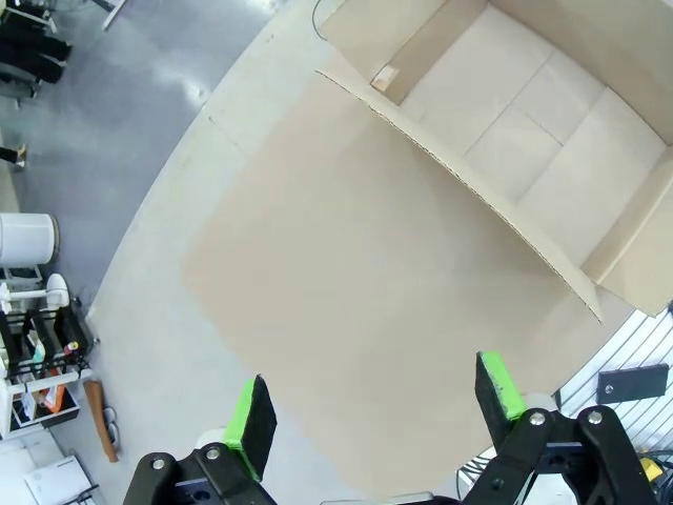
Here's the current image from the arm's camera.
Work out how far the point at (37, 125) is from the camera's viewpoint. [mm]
2654 millimeters.
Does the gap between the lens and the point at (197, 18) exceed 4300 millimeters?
no
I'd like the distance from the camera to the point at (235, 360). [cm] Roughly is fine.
I'd say 171 centimeters.
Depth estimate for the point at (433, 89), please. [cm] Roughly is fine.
Looks like 50 centimeters.
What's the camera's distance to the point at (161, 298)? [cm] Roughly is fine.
190 centimeters, roughly.
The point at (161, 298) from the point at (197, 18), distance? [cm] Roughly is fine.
Looks like 164 centimeters.
